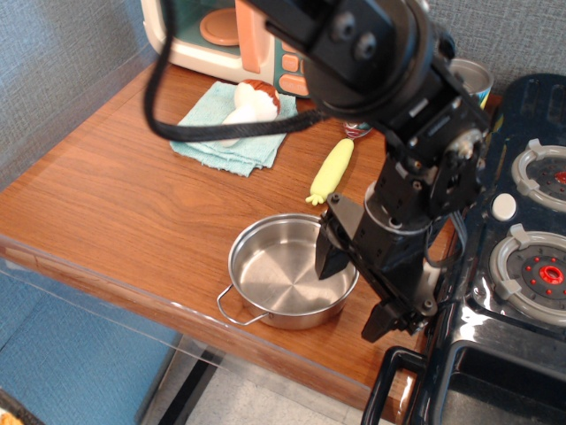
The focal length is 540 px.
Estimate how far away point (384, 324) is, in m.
0.34
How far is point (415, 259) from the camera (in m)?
0.34
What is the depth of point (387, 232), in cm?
29.4
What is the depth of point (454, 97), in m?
0.21
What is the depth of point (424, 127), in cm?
21.9
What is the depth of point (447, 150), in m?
0.24
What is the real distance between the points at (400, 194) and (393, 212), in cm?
1.4
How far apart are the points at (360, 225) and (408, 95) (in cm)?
15.1
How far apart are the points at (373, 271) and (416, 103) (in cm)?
14.2
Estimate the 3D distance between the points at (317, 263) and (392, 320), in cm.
7.9
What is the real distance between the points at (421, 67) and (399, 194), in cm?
11.2
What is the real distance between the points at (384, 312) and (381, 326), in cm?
1.4
